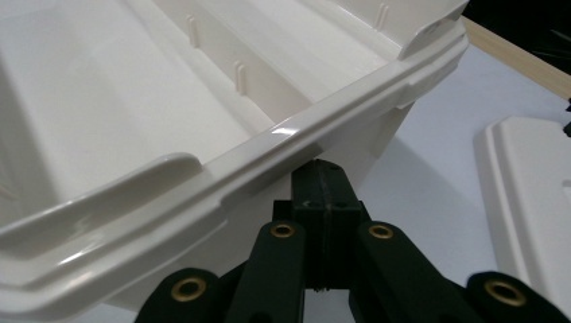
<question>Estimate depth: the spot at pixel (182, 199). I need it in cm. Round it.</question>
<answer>~8 centimetres</answer>
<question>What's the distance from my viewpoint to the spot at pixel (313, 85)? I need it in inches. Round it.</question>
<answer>~7 inches</answer>
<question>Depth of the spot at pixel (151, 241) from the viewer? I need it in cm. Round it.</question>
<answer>~7 centimetres</answer>
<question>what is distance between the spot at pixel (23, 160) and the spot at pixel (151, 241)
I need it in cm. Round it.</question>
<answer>~19 centimetres</answer>
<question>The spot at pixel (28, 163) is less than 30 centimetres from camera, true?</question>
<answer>yep</answer>
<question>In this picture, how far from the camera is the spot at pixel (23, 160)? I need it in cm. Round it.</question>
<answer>~20 centimetres</answer>
